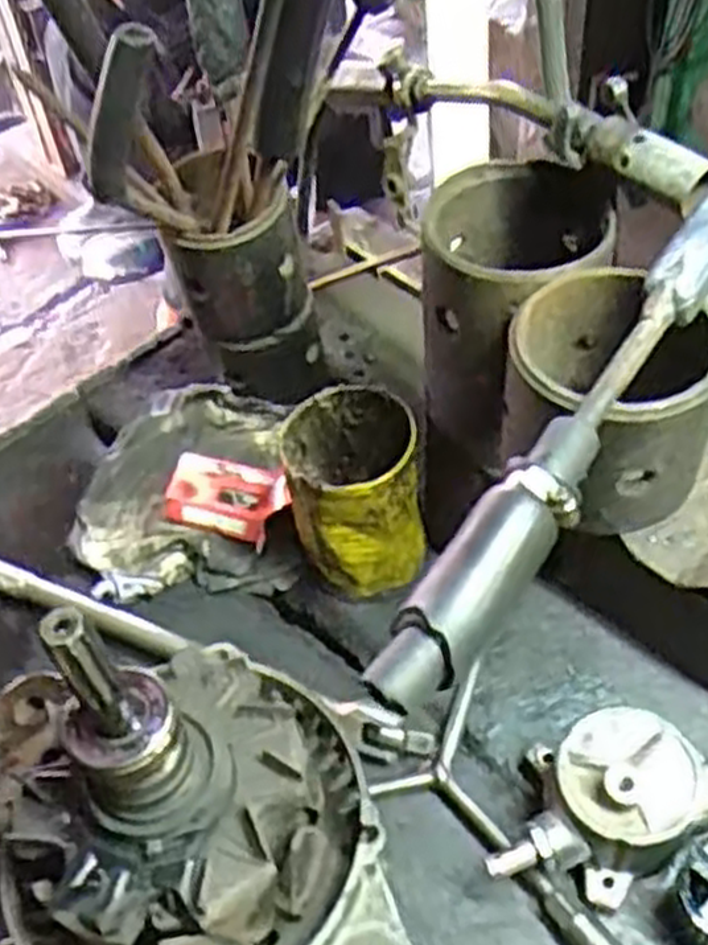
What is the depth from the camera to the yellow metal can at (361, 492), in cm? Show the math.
Opposite edges: (337, 385), (384, 594)
Physical size across the view ≈ 12.5 cm
Apparent size = √((384 - 337)² + (594 - 385)²) = 214 px
Focal length ≈ 1020 px
Distance = focal length · physical size / apparent size = 1020 · 12.5 / 214 = 59.6 cm
